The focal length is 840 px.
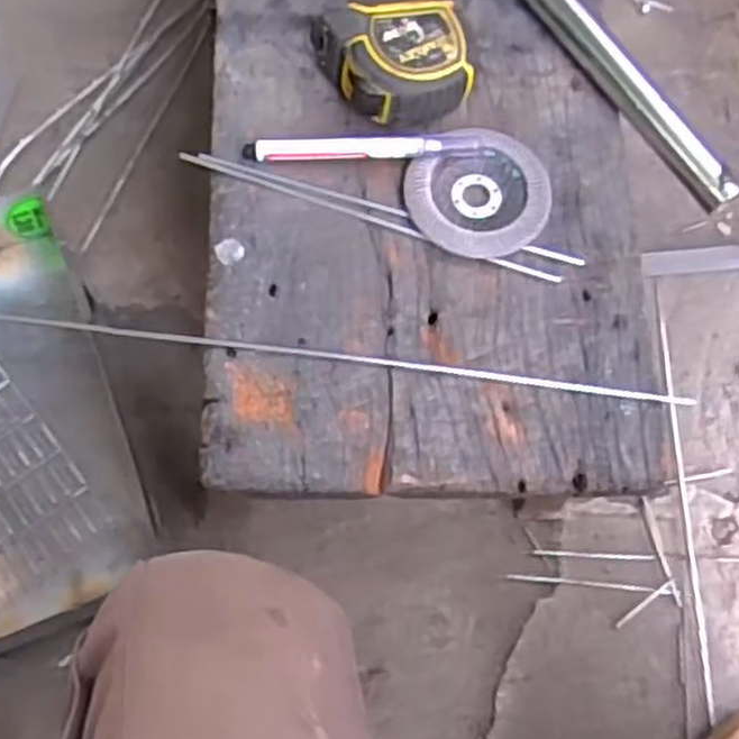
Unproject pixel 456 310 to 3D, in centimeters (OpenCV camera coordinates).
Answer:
(4.8, -3.3, 47.0)

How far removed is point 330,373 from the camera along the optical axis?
450 mm

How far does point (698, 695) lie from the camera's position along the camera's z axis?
0.784 metres

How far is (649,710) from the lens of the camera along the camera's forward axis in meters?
0.781

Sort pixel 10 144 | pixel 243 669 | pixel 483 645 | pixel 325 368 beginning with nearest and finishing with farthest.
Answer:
1. pixel 243 669
2. pixel 325 368
3. pixel 483 645
4. pixel 10 144

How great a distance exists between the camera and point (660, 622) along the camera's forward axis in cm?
80.9

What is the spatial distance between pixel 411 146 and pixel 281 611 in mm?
269

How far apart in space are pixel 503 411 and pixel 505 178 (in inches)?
5.62

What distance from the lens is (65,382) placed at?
2.437 feet

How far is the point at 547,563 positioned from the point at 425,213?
468 mm

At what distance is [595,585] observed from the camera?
819 mm

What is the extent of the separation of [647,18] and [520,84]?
0.641 meters

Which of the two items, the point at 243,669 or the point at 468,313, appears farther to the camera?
the point at 468,313

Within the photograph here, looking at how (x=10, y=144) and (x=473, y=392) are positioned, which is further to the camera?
(x=10, y=144)

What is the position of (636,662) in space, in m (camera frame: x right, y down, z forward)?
(0.253, 0.278, 0.797)

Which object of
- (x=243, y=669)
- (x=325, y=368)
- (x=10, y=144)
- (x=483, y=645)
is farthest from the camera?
(x=10, y=144)

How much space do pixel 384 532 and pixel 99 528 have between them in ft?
0.948

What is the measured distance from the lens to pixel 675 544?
833 millimetres

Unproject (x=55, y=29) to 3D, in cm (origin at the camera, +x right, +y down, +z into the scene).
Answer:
(-37.8, -40.9, 101.1)

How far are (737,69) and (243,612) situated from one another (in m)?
0.960

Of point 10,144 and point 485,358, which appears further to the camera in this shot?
point 10,144

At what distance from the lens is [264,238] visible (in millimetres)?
476

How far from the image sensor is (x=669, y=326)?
0.912m
